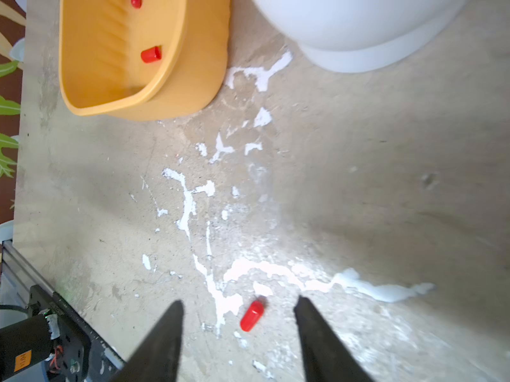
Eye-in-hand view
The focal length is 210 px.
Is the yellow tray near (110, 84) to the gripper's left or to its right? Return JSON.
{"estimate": "left"}

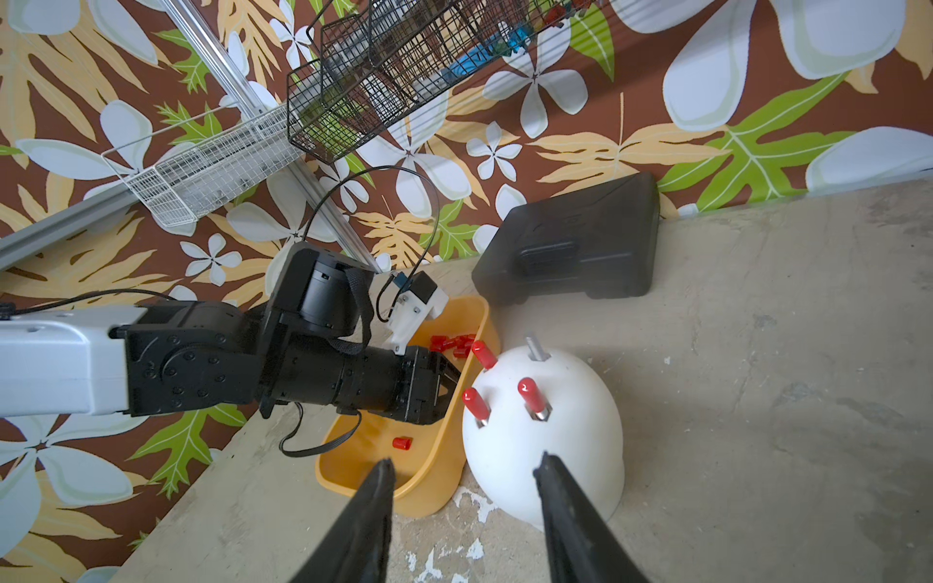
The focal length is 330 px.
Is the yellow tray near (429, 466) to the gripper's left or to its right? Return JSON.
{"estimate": "left"}

